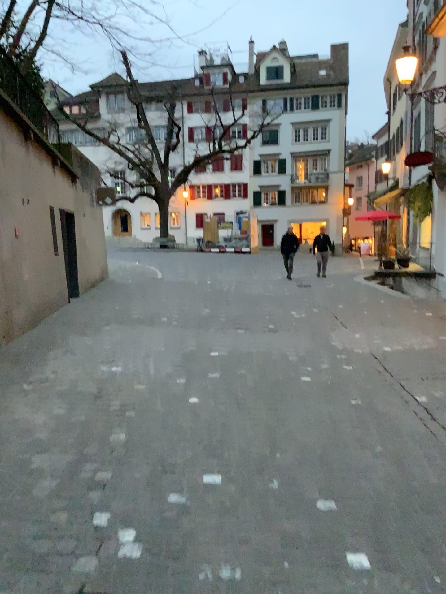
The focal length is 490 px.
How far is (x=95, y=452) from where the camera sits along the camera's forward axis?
10.1ft

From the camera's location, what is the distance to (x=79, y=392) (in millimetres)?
4254

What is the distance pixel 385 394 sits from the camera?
4.35 meters

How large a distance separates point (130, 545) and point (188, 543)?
0.25 meters

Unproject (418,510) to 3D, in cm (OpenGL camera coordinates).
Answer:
(99, -111, -249)

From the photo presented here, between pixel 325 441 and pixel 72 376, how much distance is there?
2.57 meters

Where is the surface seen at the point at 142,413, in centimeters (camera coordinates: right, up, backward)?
(-62, -94, -378)

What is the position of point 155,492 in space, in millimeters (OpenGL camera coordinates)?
(-351, -1067, -2609)

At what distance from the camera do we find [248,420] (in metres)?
3.69

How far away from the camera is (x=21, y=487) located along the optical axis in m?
2.65

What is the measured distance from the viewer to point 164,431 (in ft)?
11.3

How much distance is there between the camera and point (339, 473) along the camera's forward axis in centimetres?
287

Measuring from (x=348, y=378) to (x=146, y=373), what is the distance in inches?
77.9

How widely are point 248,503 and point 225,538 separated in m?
0.32

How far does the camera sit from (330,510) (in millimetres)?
2469

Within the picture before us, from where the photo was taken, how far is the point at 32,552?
2.10 metres
